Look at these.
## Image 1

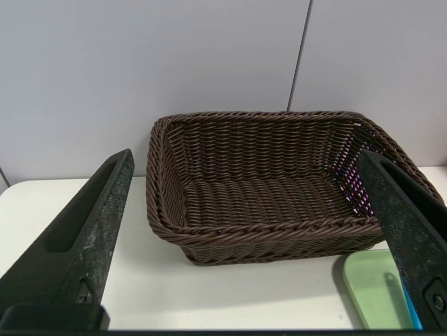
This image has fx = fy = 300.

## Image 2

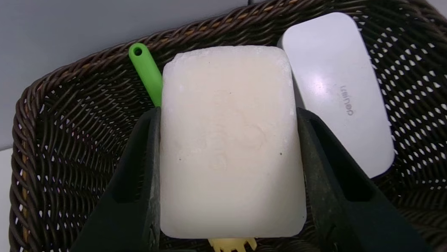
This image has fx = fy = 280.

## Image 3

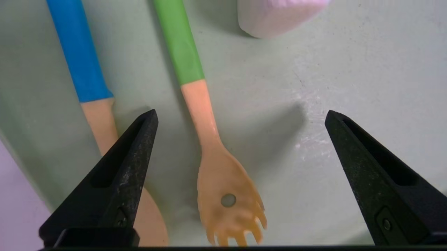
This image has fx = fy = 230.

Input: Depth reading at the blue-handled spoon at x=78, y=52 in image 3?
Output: 112 millimeters
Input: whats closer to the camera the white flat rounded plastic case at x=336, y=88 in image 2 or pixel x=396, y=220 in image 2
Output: Pixel x=396, y=220 in image 2
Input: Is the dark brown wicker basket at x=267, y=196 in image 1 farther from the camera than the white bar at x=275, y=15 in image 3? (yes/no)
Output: Yes
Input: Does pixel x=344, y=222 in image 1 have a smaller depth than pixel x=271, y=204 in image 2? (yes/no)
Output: No
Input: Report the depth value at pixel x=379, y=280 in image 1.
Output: 341 millimeters
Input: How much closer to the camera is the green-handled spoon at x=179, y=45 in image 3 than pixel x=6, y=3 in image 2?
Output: 44 millimeters
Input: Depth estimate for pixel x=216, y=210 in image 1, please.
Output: 400 millimeters
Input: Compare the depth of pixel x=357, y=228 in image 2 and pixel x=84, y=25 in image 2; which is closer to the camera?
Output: Pixel x=357, y=228 in image 2
